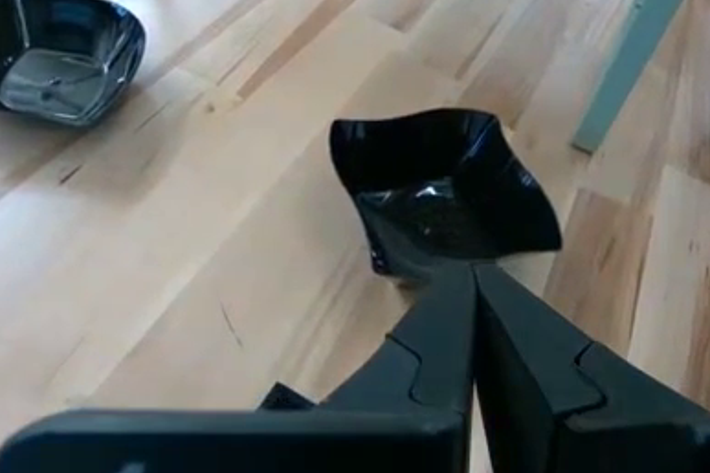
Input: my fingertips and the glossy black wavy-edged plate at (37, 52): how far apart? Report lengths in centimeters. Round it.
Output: 29
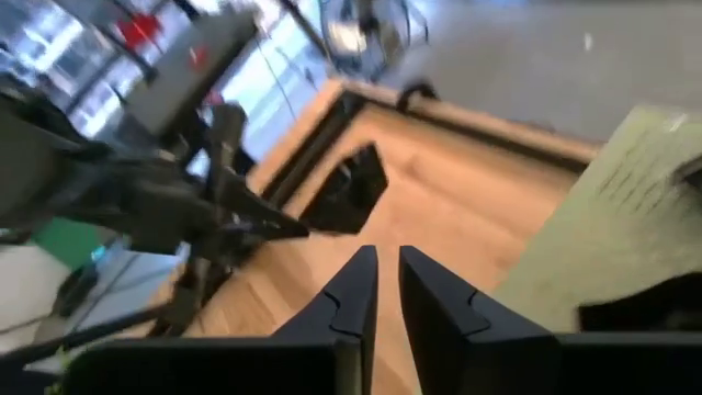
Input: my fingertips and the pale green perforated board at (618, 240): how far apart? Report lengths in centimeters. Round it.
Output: 21
